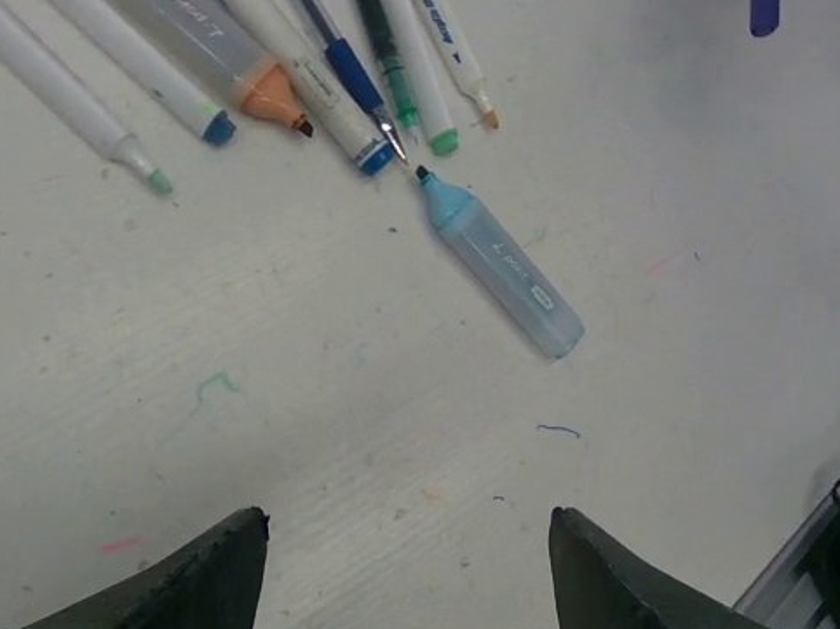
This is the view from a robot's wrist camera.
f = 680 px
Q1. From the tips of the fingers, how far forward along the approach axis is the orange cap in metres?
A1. 0.170

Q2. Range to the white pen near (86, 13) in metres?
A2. 0.226

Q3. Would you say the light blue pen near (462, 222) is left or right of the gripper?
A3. right

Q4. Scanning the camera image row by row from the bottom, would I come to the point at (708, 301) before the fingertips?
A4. no

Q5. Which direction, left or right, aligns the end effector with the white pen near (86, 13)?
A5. left

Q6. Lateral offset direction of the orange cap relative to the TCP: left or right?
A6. left

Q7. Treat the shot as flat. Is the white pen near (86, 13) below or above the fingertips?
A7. above

